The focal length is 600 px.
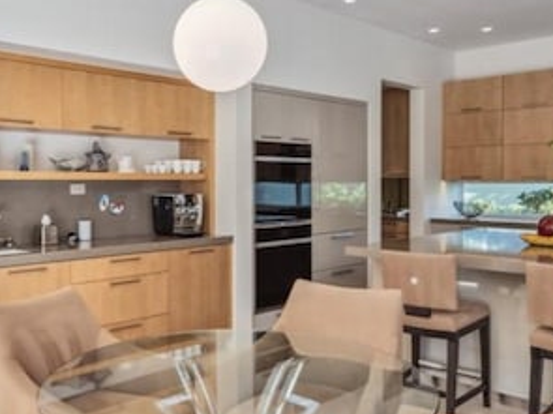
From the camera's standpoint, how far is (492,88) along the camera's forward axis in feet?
22.5

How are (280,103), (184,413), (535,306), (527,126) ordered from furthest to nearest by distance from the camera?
(527,126)
(280,103)
(535,306)
(184,413)

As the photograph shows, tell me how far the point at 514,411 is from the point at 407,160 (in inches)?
149

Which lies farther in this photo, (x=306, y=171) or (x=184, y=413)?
(x=306, y=171)

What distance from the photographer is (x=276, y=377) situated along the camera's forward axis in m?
2.24

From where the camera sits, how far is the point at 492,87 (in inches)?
270

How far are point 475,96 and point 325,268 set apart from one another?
286 cm

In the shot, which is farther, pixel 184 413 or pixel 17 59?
pixel 17 59

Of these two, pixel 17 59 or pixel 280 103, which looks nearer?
pixel 17 59

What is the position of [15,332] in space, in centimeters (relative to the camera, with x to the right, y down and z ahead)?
(-100, 48, 225)

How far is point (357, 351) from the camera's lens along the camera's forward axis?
249cm

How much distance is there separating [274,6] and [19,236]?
2.77 metres

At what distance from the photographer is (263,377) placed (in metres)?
2.24

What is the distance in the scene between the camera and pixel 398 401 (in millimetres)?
2011

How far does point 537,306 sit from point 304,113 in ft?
9.34

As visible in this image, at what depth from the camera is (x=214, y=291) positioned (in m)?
4.58

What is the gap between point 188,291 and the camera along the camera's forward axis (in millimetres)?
4370

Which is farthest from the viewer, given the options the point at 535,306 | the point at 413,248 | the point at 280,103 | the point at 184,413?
the point at 280,103

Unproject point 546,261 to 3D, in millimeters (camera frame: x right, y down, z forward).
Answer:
(1389, 279, 3300)

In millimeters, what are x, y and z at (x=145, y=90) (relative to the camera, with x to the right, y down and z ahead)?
(-954, -839, 4272)

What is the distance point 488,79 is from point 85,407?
20.2 ft

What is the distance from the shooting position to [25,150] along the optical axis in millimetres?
3891

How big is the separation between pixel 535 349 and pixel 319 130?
293 cm
